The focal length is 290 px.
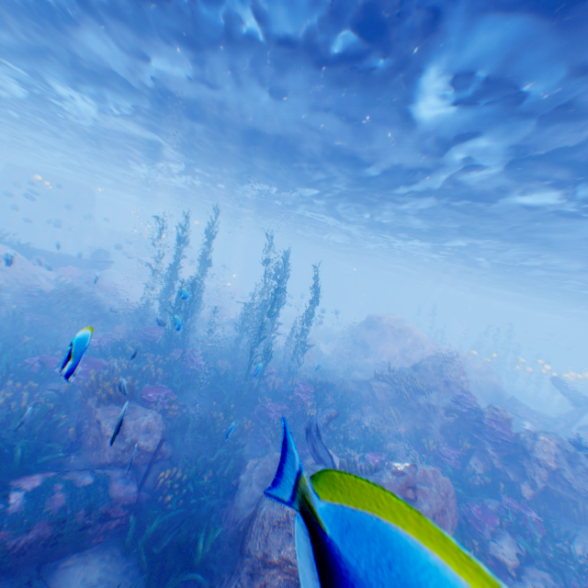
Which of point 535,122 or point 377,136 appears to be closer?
point 535,122

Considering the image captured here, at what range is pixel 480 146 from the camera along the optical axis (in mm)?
10805

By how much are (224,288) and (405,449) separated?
95.2 ft

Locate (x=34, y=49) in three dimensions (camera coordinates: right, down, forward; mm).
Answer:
(-11049, -10423, 12516)

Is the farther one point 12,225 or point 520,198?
point 12,225

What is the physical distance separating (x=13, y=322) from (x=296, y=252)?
56.3 m

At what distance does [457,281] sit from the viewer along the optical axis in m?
44.7

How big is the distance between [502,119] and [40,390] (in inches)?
680

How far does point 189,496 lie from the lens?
26.9 ft

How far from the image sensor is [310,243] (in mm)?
47938

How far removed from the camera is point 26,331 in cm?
1357

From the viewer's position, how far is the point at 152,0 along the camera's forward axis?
8.31 metres

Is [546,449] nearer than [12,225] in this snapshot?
Yes

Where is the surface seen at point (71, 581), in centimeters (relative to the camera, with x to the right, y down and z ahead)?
(-390, 503, 515)

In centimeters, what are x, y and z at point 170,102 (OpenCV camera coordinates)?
(-584, -905, 1388)

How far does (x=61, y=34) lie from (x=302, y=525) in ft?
55.8

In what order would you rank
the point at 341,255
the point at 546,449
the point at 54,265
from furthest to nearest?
1. the point at 341,255
2. the point at 54,265
3. the point at 546,449

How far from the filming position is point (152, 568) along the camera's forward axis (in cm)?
574

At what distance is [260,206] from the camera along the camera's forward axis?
30500mm

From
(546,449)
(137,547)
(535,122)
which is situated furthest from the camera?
(546,449)

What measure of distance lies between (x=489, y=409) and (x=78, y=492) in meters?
13.4

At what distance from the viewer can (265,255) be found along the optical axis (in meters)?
17.1

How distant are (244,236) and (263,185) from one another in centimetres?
4224
